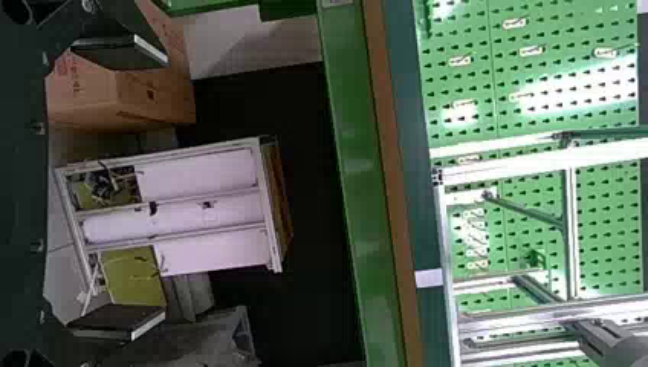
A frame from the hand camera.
the point at (x=378, y=90) camera depth ... 0.5m
the point at (x=575, y=213) depth estimate ... 0.8m
the point at (x=340, y=260) range from camera ... 1.3m
camera distance the point at (x=514, y=224) minus the point at (x=113, y=120) ... 0.4m
the point at (x=575, y=213) distance from the point at (x=243, y=132) ... 1.0m
the point at (x=243, y=132) distance from viewpoint ... 1.3m
the point at (x=248, y=66) depth from viewpoint ... 1.3m
